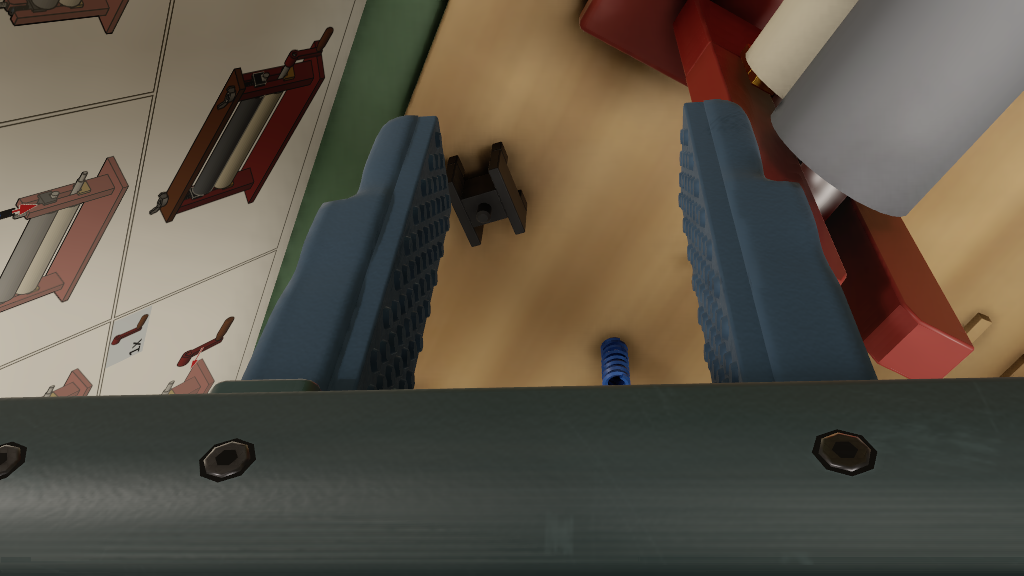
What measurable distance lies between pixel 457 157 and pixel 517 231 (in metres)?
0.040

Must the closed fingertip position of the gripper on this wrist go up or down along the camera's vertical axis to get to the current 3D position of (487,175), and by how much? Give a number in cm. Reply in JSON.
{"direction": "up", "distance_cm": 2.3}

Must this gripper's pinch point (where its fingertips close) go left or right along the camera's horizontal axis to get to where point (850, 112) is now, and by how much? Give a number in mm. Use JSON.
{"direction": "right", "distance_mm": 68}

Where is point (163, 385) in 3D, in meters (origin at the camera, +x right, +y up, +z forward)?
(-0.157, -0.044, 0.401)

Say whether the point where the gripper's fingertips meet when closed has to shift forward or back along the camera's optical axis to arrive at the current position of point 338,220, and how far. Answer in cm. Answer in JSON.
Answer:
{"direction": "back", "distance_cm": 3.2}

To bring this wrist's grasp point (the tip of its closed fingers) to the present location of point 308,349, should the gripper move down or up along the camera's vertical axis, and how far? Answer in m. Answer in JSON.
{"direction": "down", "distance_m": 0.031}

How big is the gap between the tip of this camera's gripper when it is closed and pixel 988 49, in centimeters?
9.7

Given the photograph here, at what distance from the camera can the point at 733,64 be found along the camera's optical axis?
267mm

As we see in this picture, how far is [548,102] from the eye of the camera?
14.04 inches

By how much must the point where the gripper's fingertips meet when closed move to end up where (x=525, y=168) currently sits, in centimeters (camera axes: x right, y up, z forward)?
(-0.3, 2.7, 21.3)

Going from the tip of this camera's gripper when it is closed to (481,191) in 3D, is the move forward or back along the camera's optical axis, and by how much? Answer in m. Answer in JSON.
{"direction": "forward", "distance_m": 0.196}

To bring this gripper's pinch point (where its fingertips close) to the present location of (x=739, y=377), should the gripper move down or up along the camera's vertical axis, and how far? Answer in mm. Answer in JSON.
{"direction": "down", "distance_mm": 34}

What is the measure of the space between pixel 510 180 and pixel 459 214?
25 millimetres

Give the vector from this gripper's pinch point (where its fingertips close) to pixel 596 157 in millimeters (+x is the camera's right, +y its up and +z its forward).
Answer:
(26, 31, 208)

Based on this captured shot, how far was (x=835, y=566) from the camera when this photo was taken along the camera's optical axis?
0.062 meters

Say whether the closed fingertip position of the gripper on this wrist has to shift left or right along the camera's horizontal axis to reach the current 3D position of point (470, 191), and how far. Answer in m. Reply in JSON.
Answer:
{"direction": "left", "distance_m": 0.026}

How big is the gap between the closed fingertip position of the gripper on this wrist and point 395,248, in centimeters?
4.9

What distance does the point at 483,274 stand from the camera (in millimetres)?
409

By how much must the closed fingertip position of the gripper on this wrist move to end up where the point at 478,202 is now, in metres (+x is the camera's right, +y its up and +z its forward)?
(-0.023, 0.011, 0.197)

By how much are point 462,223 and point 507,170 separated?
0.028m
